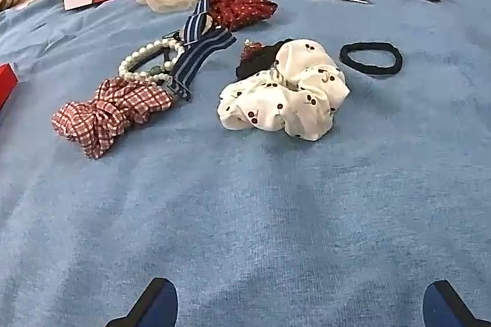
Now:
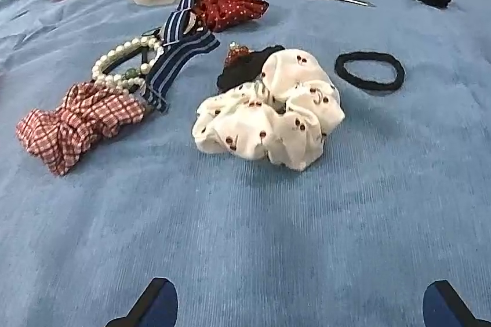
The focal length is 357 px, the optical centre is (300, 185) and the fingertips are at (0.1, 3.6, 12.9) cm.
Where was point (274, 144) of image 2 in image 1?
[290, 115]
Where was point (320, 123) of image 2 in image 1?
[328, 98]
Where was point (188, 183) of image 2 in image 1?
[214, 156]
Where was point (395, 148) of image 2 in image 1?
[395, 120]
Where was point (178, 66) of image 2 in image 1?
[199, 61]
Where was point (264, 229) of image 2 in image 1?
[283, 188]
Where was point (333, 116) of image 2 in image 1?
[339, 92]
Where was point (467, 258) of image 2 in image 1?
[462, 205]
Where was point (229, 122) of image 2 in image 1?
[250, 99]
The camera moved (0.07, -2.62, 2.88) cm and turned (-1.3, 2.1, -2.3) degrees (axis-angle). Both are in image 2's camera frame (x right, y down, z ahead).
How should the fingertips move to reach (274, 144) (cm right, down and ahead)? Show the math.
Same point in image 1: (290, 115)
Lens distortion: small
Without the rotation = (290, 115) rotated by (1.3, -2.1, 2.3) degrees = (280, 106)
Parallax in y = 106 - 144 = -38 px
Pixels from centre = 106 - 185 = -79 px
Depth = (focal length * move down - pixels from centre * move ahead) / parallax = (357 * (-2.62) - (-79) * 2.88) / (-38) = (-935.34 - (-227.52)) / (-38) = -707.82 / (-38) = 18.6 cm
Right of the camera = (x - centre x) * depth / focal length = (274 - 300) * 18.6 / 357 = -1.4 cm
Down from the camera = (y - centre y) * depth / focal length = (144 - 185) * 18.6 / 357 = -2.1 cm
From the fingertips = (right, down, depth) - fingertips = (-1.4, -2.1, 18.6) - (0.1, 3.6, 12.9) = (-1.5, -5.7, 5.7) cm
Is that point where the fingertips would close? no
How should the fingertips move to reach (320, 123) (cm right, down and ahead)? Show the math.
Same point in image 1: (328, 98)
Lens distortion: small
Without the rotation = (328, 98) rotated by (1.3, -2.1, 2.3) degrees = (319, 91)
Parallax in y = 91 - 123 = -32 px
Pixels from centre = 91 - 185 = -94 px
Depth = (focal length * move down - pixels from centre * move ahead) / parallax = (357 * (-2.62) - (-94) * 2.88) / (-32) = (-935.34 - (-270.72)) / (-32) = -664.62 / (-32) = 20.8 cm
Right of the camera = (x - centre x) * depth / focal length = (320 - 300) * 20.8 / 357 = 1.2 cm
Down from the camera = (y - centre y) * depth / focal length = (123 - 185) * 20.8 / 357 = -3.6 cm
From the fingertips = (right, down, depth) - fingertips = (1.2, -3.6, 20.8) - (0.1, 3.6, 12.9) = (1.1, -7.2, 7.9) cm
Is that point where the fingertips would close? no
